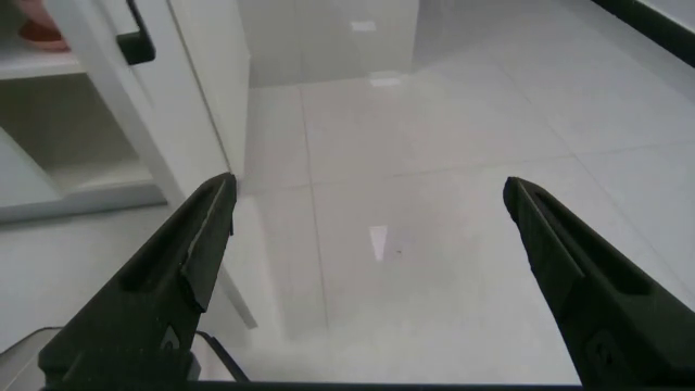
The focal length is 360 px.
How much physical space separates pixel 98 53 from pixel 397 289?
0.66 meters

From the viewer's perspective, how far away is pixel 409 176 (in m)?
0.95

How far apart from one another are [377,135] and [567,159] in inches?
21.07

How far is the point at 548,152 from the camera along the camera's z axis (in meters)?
1.00

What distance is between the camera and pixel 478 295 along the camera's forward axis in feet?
2.43

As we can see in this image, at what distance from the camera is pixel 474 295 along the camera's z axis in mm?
742

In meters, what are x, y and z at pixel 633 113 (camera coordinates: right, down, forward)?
(0.906, -0.258, 1.103)

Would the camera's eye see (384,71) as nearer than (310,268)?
No

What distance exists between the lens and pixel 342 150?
3.342 feet

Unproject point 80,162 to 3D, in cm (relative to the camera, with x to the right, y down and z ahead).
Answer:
(-62.2, -7.9, 83.7)

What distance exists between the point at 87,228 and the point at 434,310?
84.2 centimetres

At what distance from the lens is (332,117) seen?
3.652ft

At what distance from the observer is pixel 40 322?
731mm

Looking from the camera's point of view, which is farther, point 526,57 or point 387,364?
point 526,57

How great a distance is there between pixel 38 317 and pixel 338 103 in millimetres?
929

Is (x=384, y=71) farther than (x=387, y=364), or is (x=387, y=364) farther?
(x=384, y=71)

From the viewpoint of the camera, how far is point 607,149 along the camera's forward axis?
3.302ft

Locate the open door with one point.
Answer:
[201, 120]
